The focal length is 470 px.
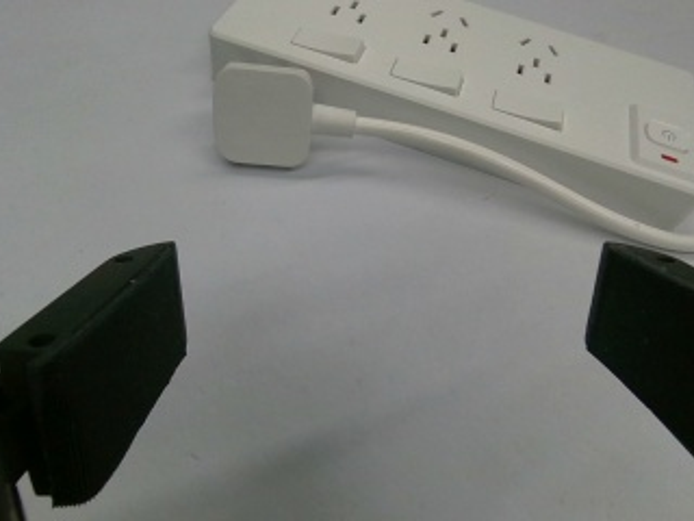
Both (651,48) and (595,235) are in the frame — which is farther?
(651,48)

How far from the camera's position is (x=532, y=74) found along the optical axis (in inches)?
8.12

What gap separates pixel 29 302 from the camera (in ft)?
0.493

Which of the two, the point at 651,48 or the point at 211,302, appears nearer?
the point at 211,302

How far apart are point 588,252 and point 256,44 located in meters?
0.161

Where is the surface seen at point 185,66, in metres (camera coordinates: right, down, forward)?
(-0.075, -0.091, 0.219)

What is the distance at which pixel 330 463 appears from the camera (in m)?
0.135

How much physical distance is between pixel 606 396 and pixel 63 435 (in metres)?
0.158

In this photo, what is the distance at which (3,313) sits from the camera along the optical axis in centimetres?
14.8

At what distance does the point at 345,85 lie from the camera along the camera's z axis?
19.3cm

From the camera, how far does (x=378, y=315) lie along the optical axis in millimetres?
162

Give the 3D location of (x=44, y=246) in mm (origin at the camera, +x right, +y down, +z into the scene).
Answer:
(-104, -5, 162)

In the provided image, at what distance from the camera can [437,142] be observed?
0.603 feet

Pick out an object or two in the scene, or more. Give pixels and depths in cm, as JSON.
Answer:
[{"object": "button", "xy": [669, 135], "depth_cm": 19.0}, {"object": "flat white plug", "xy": [265, 113], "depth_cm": 17.4}]

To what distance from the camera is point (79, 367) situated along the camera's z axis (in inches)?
2.51

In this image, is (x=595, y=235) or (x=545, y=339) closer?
(x=545, y=339)

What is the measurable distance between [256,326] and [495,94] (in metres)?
0.135

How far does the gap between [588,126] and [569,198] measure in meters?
0.033
